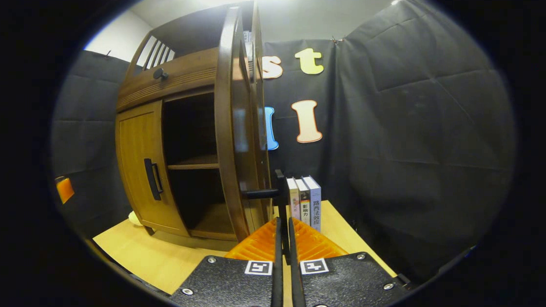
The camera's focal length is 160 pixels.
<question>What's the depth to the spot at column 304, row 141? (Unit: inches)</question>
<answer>Looks like 39.4 in.</answer>
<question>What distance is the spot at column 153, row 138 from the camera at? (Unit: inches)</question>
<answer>14.7 in, roughly.</answer>
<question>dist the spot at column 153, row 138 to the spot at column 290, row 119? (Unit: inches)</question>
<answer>The distance is about 31.8 in.</answer>
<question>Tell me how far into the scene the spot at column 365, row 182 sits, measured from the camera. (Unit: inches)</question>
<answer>26.5 in or so.</answer>
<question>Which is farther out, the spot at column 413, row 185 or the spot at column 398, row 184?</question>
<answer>The spot at column 398, row 184 is further away.</answer>
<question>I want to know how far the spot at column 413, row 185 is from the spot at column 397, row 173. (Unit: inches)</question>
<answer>The distance is about 4.0 in.</answer>
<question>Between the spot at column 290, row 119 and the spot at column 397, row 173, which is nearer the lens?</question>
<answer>The spot at column 397, row 173 sits closer.</answer>
